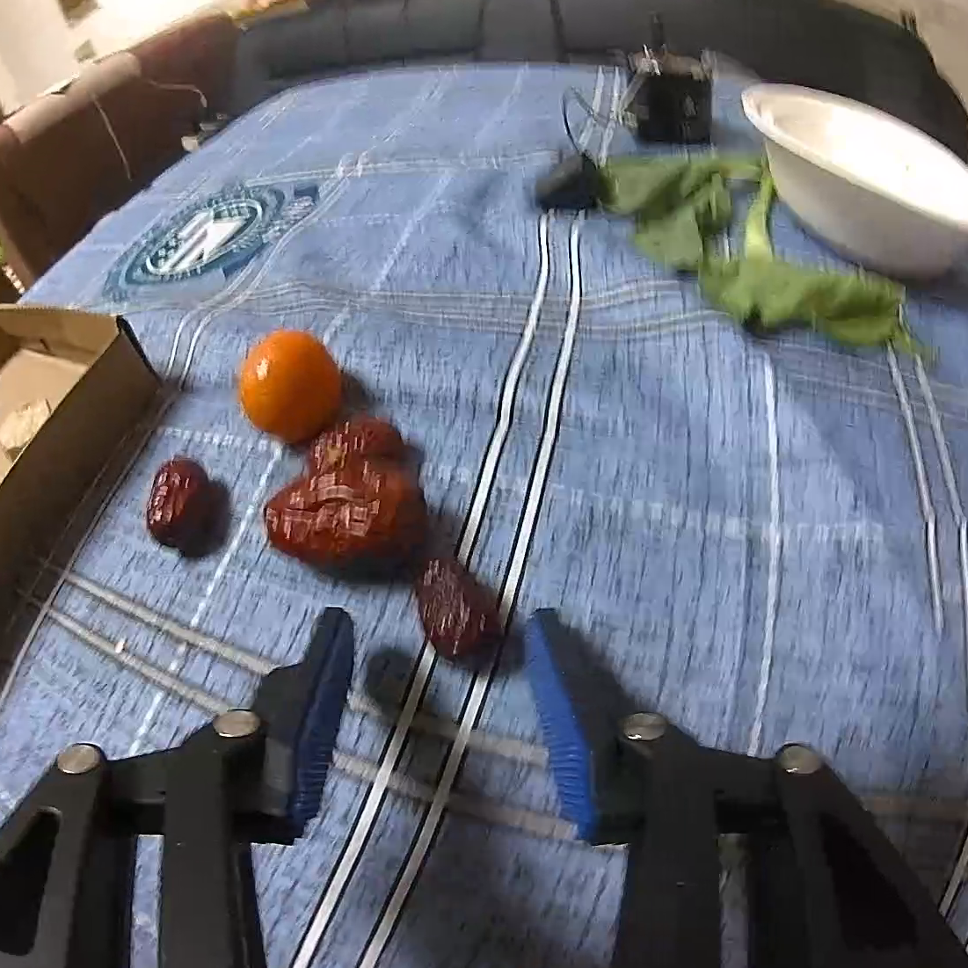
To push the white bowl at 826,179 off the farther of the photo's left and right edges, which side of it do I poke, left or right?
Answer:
right
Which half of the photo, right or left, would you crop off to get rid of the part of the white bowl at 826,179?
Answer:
right
